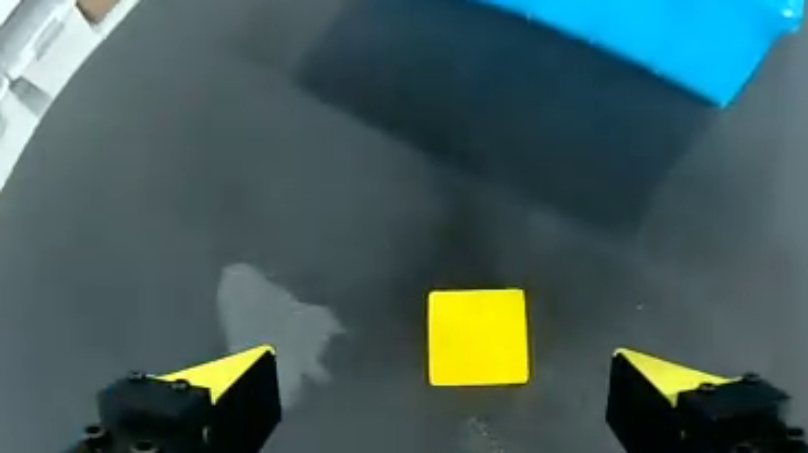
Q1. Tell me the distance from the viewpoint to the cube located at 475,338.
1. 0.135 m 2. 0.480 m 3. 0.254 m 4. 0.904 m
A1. 1

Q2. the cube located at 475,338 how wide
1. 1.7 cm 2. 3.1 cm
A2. 2

